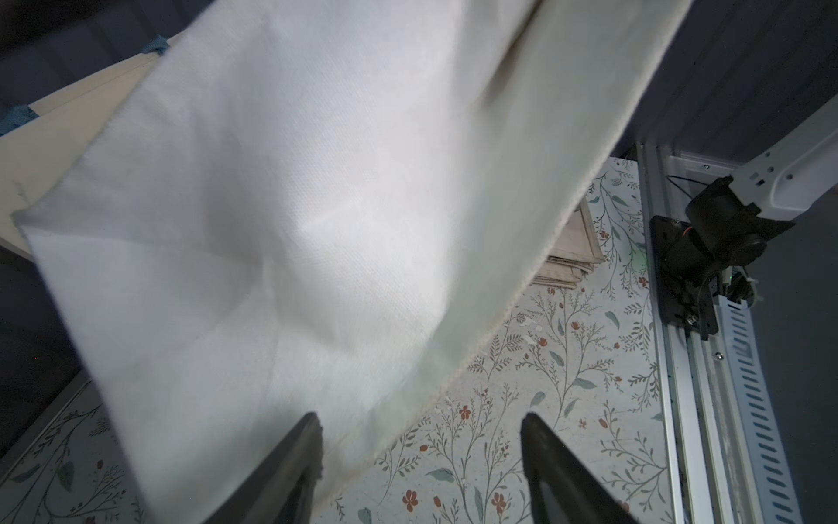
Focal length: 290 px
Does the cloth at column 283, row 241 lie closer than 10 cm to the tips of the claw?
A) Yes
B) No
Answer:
A)
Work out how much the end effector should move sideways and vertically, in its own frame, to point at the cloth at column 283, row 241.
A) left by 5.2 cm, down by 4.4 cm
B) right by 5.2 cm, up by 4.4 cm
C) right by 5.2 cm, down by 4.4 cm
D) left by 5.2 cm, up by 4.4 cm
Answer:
D)
